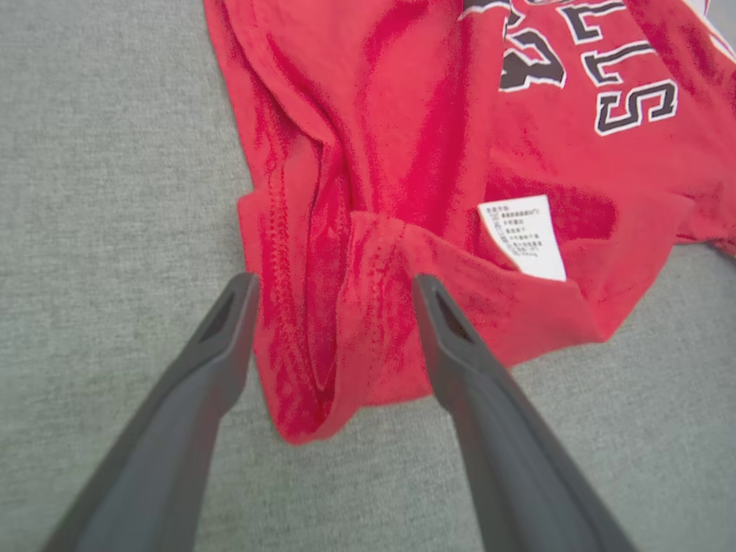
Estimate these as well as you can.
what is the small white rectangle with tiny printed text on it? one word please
label
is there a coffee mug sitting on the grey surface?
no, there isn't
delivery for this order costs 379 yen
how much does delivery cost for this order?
379 yen
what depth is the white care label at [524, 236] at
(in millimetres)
148
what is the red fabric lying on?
the red fabric is lying on a grey surface.
